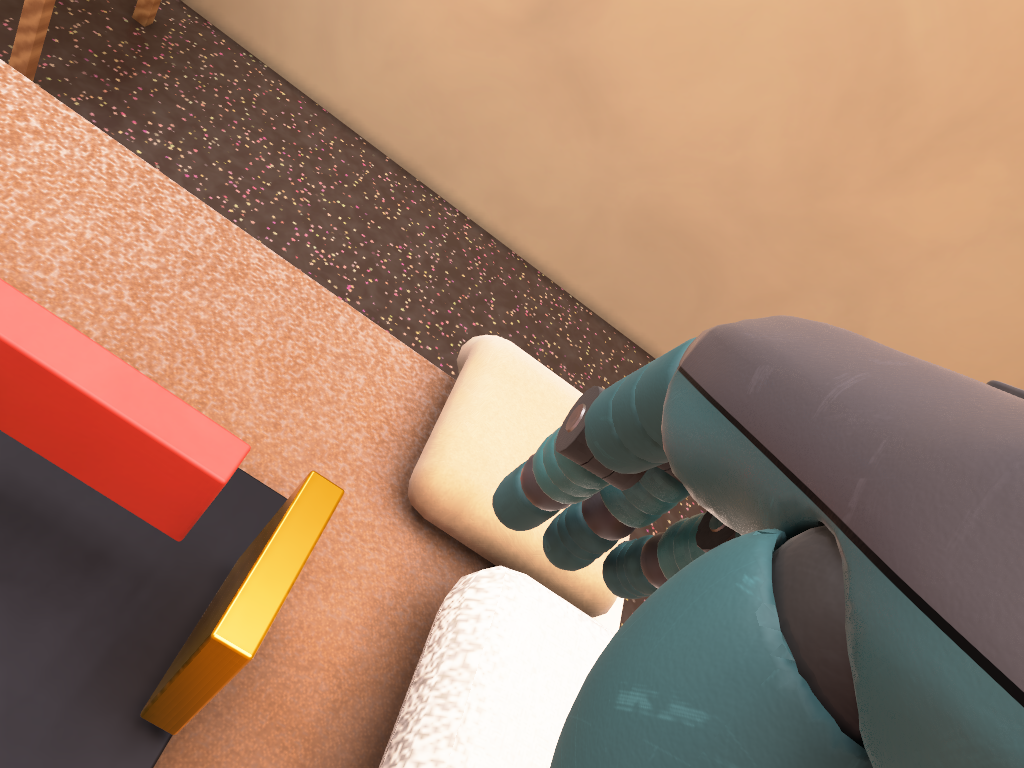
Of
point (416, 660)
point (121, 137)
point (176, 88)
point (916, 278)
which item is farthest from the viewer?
point (916, 278)

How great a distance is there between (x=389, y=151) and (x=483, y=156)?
0.870 feet

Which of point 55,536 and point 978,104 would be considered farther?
point 978,104

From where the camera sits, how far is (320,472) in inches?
22.99

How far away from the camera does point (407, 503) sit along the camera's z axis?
612mm

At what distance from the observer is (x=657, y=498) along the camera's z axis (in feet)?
0.615

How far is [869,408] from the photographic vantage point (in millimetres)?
86

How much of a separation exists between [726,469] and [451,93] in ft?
7.287

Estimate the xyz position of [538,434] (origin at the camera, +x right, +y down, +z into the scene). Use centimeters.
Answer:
(2.0, 3.9, 66.0)

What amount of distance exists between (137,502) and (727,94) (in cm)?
191.6

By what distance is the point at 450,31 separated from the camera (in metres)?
2.091

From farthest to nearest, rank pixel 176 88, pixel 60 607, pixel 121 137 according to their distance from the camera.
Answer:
pixel 176 88 → pixel 121 137 → pixel 60 607

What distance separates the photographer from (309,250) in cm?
193.4

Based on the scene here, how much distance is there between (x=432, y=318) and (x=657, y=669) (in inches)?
78.02

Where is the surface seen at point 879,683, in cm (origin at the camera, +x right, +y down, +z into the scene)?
(2.9, 2.3, 6.7)

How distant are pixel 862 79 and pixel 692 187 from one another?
1.494ft

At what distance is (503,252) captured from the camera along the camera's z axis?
7.850ft

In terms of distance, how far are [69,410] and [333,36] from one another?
2.026 metres

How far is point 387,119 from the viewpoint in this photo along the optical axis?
2.270m

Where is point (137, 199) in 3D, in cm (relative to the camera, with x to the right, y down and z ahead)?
(-27.7, -13.7, 63.3)

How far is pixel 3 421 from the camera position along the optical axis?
1.260 ft

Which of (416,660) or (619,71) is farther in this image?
(619,71)
